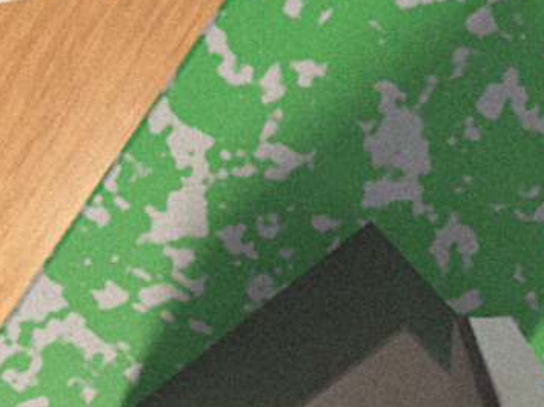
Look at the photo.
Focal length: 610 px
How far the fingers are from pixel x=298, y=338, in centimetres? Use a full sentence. Measured at the fingertips, my distance to pixel x=298, y=338 is 8.3 cm.
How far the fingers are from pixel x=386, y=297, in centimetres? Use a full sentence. Measured at the fingertips, my distance to pixel x=386, y=297 is 7.6 cm.
